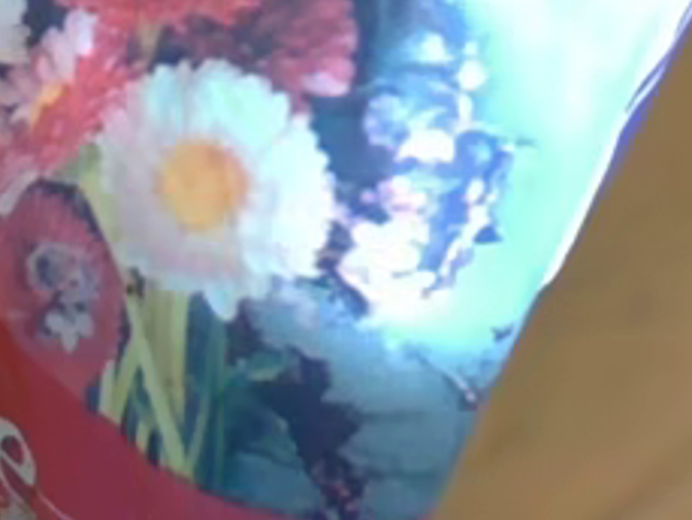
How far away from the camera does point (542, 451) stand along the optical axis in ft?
1.024

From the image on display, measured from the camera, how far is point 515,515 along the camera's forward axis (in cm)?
30.2

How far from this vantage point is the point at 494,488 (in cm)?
29.9

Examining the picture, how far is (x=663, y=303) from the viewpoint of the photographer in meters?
0.352

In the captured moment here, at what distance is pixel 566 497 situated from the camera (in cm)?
31.4

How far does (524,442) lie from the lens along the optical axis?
1.013 feet

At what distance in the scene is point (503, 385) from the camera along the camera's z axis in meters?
0.308
